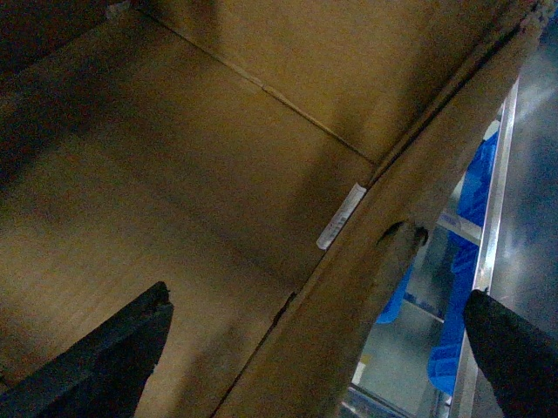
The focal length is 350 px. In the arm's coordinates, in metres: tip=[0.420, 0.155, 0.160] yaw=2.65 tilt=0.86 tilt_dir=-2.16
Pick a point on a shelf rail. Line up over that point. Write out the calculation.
Shelf rail: at (488, 245)
Spot straight below the gripper: (316, 295)
Gap right in the image ≈ 0.253 m
Gap up in the image ≈ 0.090 m
Image right, in the arm's axes = (cos(yaw), sin(yaw)) = (cos(2.65), sin(2.65)) = (-0.882, 0.472)
Image up, in the arm's axes = (-sin(yaw), cos(yaw)) = (-0.472, -0.882)
Move = gap right × image right + gap up × image up = 0.253 × (-0.882, 0.472) + 0.090 × (-0.472, -0.882) = (-0.266, 0.040) m
New position = tip + move = (0.420, 0.155) + (-0.266, 0.040) = (0.154, 0.195) m
Distance to move = √((-0.266)² + 0.040²) = 0.269 m
Lined up already (within 0.02 m)? 0.269 ≥ 0.02, so no
